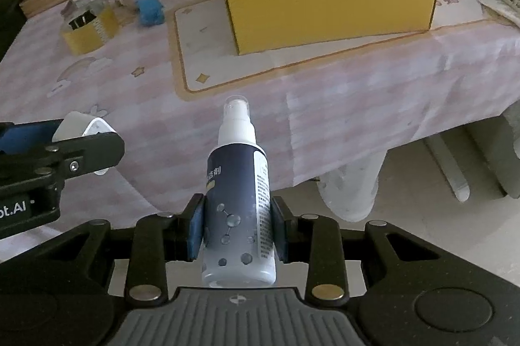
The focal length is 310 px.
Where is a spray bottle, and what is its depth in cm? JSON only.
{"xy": [237, 210], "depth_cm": 12.2}
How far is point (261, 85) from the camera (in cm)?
29.6
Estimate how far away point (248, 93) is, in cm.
29.2
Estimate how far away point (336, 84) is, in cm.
29.4
